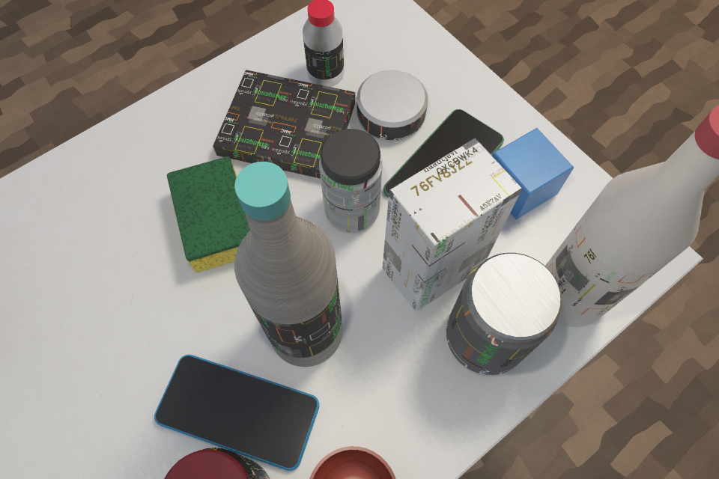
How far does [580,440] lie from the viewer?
1.155 metres

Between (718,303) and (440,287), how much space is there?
3.255 feet

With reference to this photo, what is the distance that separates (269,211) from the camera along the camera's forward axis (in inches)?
13.06

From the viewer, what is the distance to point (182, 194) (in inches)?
24.75

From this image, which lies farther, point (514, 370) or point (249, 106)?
point (249, 106)

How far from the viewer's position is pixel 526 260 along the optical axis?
1.634 feet

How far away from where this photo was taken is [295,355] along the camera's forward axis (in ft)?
1.784

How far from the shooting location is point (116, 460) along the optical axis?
55.2 cm

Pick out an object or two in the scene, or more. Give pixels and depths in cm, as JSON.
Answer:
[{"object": "box", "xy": [282, 122], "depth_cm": 68.9}, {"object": "jar", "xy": [503, 313], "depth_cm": 47.8}]

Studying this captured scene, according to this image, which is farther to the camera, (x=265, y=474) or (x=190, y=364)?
(x=190, y=364)

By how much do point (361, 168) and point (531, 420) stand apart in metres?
0.831

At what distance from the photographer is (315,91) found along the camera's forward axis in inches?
27.88

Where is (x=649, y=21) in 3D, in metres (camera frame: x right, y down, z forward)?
(0.810, -0.609, 1.622)

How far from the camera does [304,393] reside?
570 millimetres

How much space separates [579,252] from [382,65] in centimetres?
38.2

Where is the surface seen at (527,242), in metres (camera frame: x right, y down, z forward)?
(0.187, 0.004, 0.646)

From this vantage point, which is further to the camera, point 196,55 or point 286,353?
point 196,55

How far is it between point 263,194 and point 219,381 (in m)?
0.308
